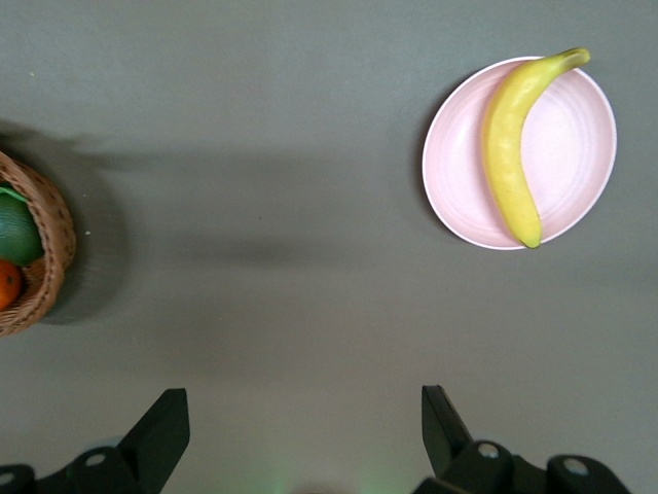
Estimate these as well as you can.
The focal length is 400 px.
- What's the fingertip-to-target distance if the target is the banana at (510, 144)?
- 0.332 m
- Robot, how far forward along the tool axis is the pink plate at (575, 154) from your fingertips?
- 0.266 m
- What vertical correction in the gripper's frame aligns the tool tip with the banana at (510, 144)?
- up: 0.135 m
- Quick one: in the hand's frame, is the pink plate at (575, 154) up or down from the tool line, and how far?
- up: 0.128 m
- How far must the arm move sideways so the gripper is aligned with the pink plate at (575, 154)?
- right: 0.270 m
